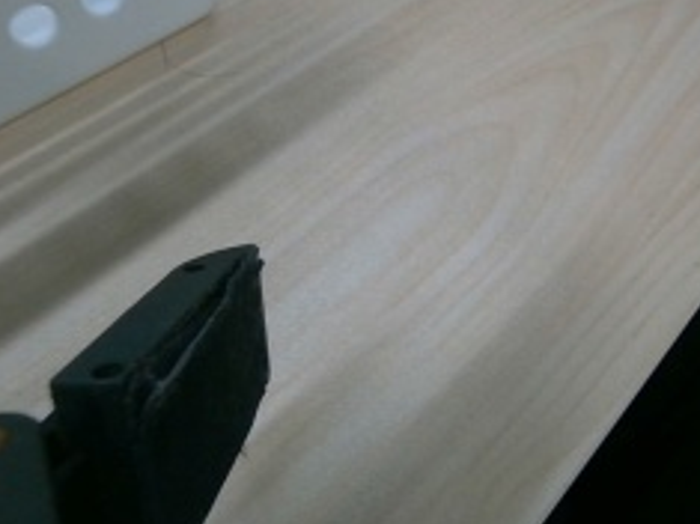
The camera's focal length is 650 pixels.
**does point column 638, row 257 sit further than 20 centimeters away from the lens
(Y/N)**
N.

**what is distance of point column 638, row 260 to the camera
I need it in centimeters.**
Roughly 14.3 centimeters.

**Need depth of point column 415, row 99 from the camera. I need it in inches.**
Roughly 6.4 inches.

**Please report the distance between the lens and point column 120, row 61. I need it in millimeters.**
Roughly 159 millimeters.

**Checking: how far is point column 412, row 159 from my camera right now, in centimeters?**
Roughly 15.4 centimeters.

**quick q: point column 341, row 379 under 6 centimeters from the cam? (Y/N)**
N.

